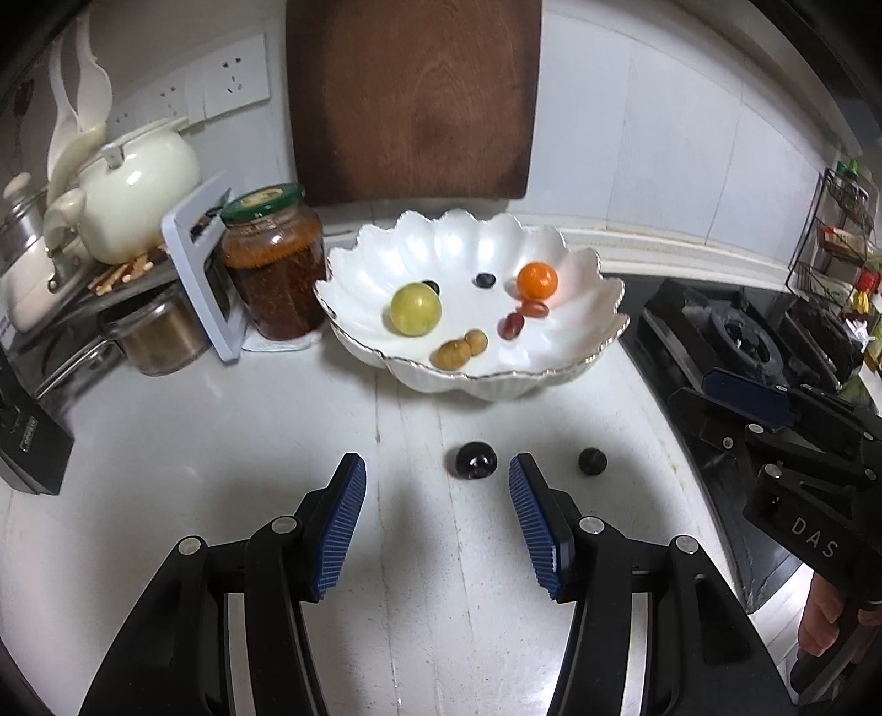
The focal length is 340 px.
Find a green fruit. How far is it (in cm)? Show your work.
Location: (414, 312)
Edge pixels: (415, 282), (415, 336)
Size in pixels = 336 - 282 = 54 px
Actual size ≈ 4.8 cm
Depth = focal length * actual size / size in pixels = 340 * 4.8 / 54 = 30.2 cm
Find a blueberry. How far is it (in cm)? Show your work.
Location: (476, 458)
Edge pixels: (455, 460), (497, 460)
Size in pixels = 497 - 455 = 42 px
Actual size ≈ 2.8 cm
Depth = focal length * actual size / size in pixels = 340 * 2.8 / 42 = 22.7 cm
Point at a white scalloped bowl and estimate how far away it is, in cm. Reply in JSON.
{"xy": [448, 249], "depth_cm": 39.3}
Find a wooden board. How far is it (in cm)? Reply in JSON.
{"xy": [412, 98], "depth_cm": 26.3}
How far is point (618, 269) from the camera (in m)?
0.432
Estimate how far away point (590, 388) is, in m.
0.284
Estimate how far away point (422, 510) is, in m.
0.212
